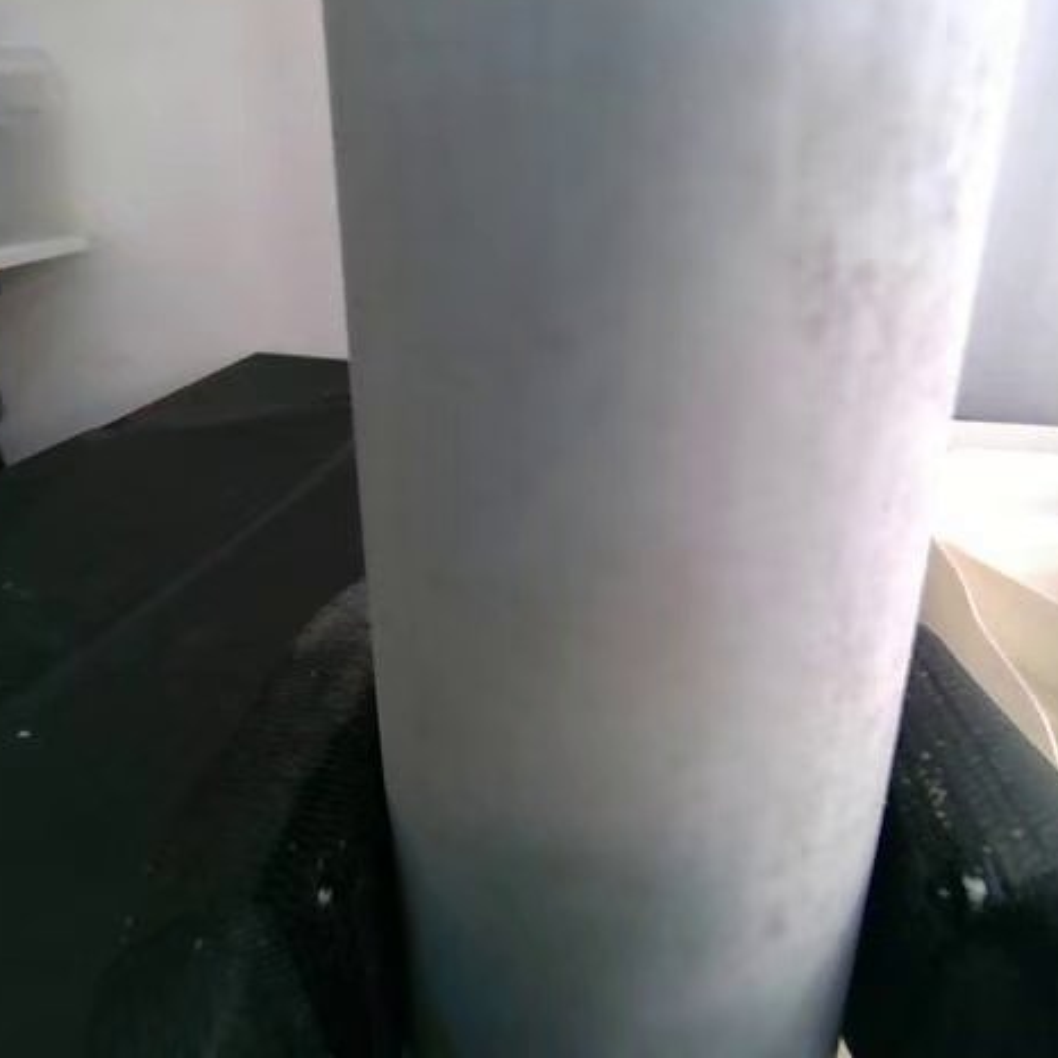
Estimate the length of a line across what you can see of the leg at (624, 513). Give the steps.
Physical size ≈ 3.5 cm
Edge pixels: (362, 513), (929, 513)
Size in the image = 929 - 362 = 567 px
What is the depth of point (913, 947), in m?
0.060
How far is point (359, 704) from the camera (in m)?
0.068
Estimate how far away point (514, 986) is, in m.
0.060
